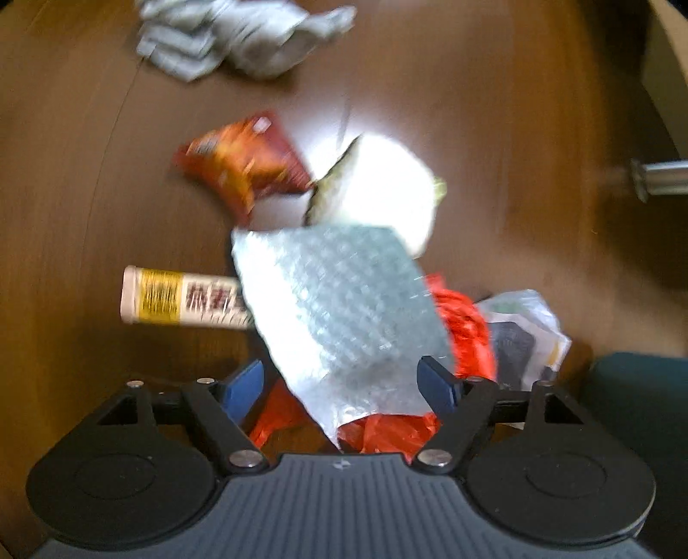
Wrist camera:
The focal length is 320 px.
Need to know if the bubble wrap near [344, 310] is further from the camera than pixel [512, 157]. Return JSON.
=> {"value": false}
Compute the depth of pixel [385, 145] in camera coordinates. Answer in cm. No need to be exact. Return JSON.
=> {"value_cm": 19}
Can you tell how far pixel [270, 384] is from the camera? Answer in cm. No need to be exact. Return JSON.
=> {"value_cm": 19}
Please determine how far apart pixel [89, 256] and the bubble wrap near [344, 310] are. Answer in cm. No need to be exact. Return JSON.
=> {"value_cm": 16}
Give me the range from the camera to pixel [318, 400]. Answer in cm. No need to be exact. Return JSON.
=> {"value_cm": 17}
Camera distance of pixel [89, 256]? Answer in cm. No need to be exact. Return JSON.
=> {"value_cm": 15}
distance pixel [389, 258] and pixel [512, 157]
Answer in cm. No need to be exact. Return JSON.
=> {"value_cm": 16}
